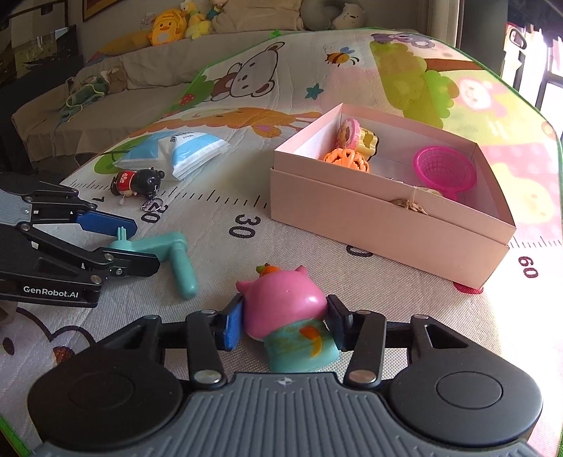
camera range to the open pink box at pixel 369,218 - 7 inches
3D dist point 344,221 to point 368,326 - 5 inches
